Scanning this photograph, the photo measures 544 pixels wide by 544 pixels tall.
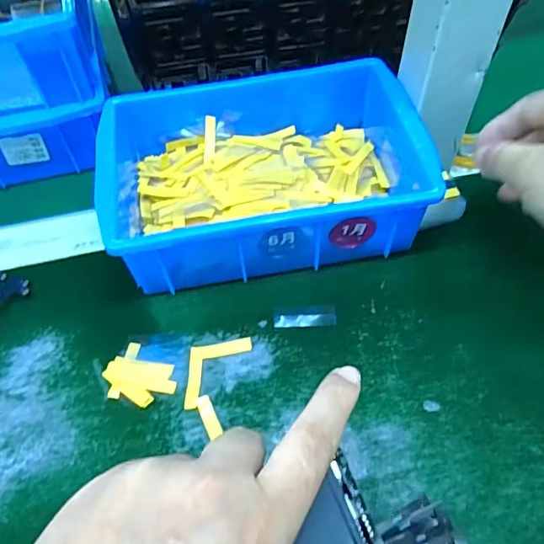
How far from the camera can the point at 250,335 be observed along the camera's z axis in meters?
0.300

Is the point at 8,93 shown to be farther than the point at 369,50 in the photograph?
No

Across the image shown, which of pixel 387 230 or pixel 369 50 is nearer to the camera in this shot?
pixel 387 230

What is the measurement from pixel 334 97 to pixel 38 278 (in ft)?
0.809

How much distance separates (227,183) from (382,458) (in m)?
0.199

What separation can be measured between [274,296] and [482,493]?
0.518ft

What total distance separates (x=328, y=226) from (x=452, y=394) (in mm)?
119

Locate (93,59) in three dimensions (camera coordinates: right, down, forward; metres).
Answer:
(-0.131, -0.157, 0.361)

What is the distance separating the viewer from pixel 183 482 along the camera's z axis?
14.8 cm

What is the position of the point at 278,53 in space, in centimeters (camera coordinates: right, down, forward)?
(0.5, -16.6, 37.1)

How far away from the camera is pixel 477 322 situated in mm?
299

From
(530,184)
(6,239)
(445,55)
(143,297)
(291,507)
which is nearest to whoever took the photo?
(291,507)

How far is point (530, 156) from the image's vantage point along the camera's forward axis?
0.238 metres

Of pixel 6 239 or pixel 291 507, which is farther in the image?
pixel 6 239

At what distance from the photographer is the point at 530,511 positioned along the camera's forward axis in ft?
0.780

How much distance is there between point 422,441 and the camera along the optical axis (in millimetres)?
259

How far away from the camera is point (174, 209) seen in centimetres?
32.8

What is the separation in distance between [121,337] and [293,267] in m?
0.117

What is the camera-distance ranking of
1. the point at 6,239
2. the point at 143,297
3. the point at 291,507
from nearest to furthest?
the point at 291,507, the point at 143,297, the point at 6,239

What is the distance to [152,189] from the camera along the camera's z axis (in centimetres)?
34.5

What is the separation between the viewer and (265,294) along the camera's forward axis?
1.039 ft

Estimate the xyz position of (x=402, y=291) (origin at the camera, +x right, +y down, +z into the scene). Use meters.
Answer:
(0.085, 0.013, 0.316)

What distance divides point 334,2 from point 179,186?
171 mm
